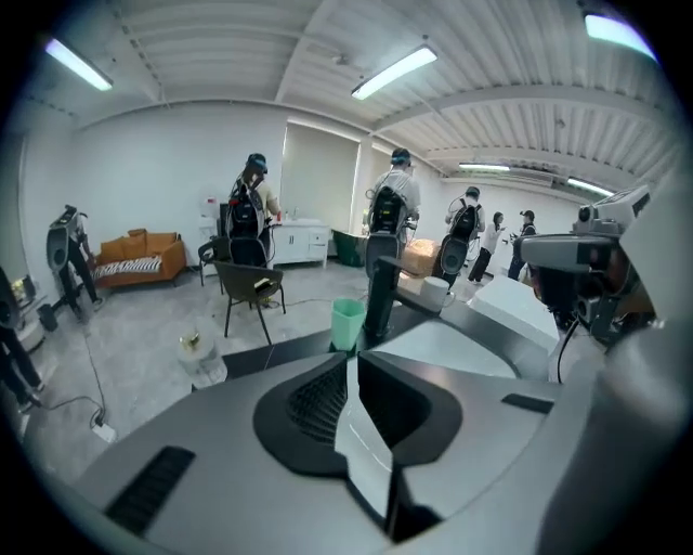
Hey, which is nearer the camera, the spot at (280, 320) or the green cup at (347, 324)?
The green cup at (347, 324) is the nearer one.

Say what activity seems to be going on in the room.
Several people wearing backpack-like gear seem to be working at different spots around the room, perhaps recording demonstrations for robots.

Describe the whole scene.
A fisheye view shows a bright room with white walls, a ribbed white ceiling and long ceiling lights. Several people stand around the room, many wearing caps and dark backpack-like gear, near an orange-brown sofa, dark chairs and a white cabinet. In the foreground are a dark surface with a green cup and a white mug, and parts of grey equipment.

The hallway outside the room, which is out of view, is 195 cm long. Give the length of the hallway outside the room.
The hallway is 195 cm long.

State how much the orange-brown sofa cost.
Can't tell from the photo.

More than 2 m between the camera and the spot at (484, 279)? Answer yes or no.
yes

